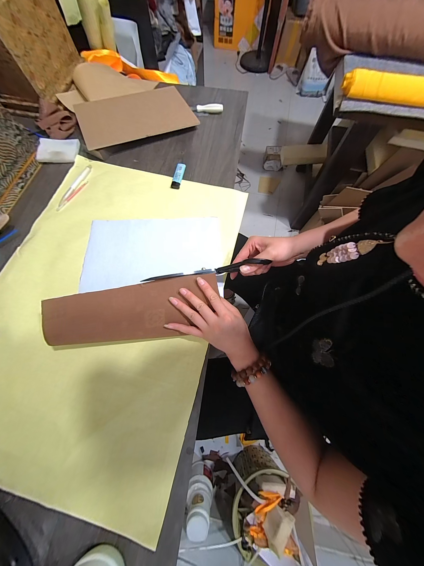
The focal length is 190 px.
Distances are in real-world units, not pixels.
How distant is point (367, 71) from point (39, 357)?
108.8 cm

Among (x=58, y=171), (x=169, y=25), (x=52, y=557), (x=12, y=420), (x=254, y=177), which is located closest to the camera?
(x=52, y=557)

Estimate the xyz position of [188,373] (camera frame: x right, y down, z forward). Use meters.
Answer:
(-0.044, 0.167, 0.349)

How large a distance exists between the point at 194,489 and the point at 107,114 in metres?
1.273

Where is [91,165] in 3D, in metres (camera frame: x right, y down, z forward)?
(-0.320, -0.311, 0.503)

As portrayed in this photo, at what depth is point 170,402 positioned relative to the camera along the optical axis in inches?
13.00

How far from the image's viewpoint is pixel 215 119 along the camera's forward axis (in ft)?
1.914

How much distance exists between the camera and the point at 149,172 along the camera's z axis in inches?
19.83

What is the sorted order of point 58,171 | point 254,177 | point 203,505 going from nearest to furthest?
1. point 58,171
2. point 203,505
3. point 254,177

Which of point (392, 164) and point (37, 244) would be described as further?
point (392, 164)

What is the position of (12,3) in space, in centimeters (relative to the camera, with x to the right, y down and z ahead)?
(-43.5, -60.9, 41.4)

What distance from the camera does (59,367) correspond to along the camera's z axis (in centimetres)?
34.4

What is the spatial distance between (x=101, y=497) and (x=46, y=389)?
19.1cm

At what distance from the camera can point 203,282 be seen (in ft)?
1.133

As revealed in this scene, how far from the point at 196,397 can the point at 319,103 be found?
249.2 cm

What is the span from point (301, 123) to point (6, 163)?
208.1 cm

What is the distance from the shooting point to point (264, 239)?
35.9 centimetres

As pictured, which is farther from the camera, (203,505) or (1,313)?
(203,505)

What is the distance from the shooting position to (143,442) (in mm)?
307

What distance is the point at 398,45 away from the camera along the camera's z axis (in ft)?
2.047

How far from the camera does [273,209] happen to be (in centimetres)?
136.9

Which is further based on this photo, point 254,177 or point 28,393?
point 254,177

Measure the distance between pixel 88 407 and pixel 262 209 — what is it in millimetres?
1403
